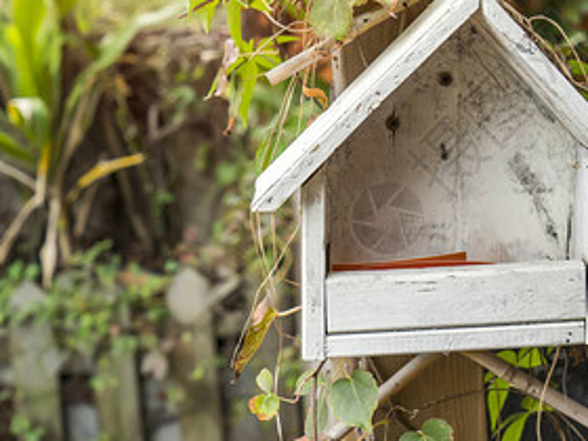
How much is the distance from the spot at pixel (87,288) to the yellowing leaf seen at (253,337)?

45.6 inches

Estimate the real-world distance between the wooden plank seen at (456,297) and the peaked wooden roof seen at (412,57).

7.5 inches

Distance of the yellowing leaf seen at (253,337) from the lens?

46.3 inches

